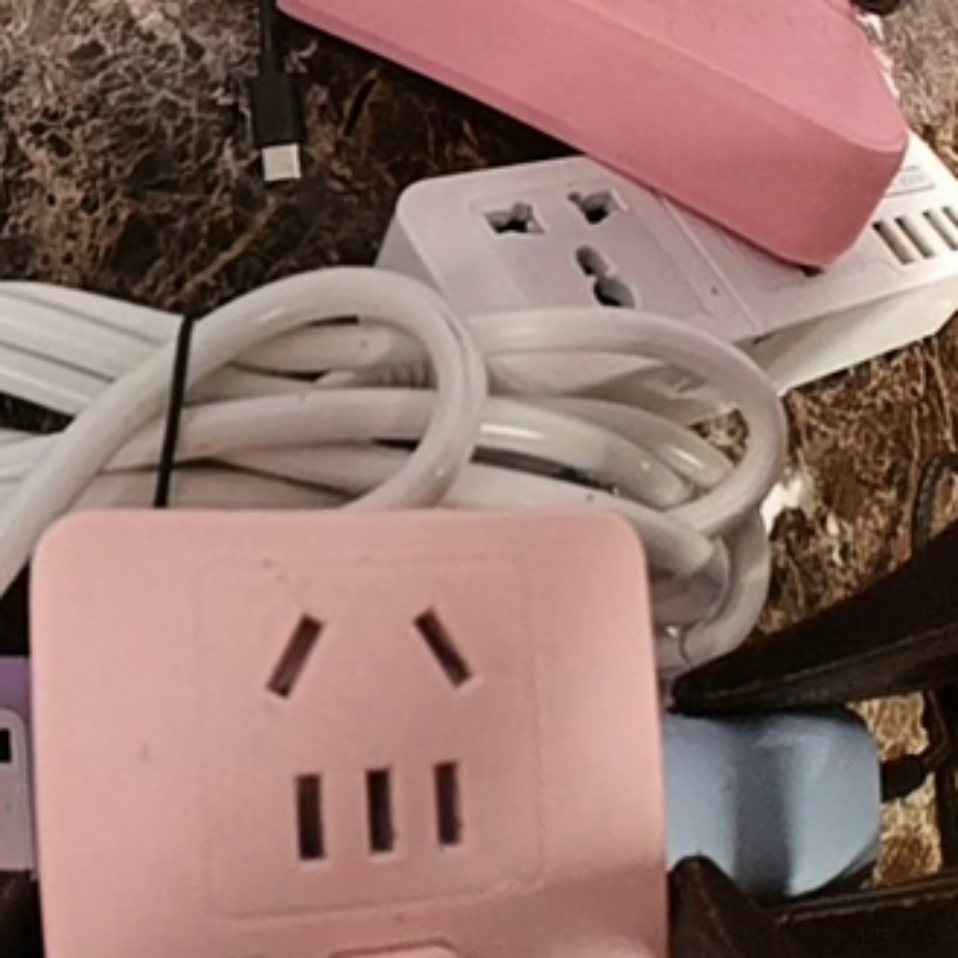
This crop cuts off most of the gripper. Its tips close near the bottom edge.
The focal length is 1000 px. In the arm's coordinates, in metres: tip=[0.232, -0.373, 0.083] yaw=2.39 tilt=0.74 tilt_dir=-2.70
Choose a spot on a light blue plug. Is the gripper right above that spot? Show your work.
Light blue plug: at (776, 799)
Spot straight below the gripper: (363, 926)
Offset right in the picture ≈ 0.053 m
Offset up in the picture ≈ 0.008 m
Picture right, in the arm's axes = (cos(yaw), sin(yaw)) = (cos(2.39), sin(2.39)) = (-0.731, 0.683)
Picture up, in the arm's axes = (-sin(yaw), cos(yaw)) = (-0.683, -0.731)
Move = offset right * picture right + offset up * picture up = 0.053 * (-0.731, 0.683) + 0.008 * (-0.683, -0.731) = (-0.044, 0.030) m
Goal = tip + move = (0.232, -0.373) + (-0.044, 0.030) = (0.188, -0.343) m
Length of the move = sqrt((-0.044)^2 + 0.030^2) = 0.053 m
Lined up (within 0.02 m)? 0.053 >= 0.02, so no
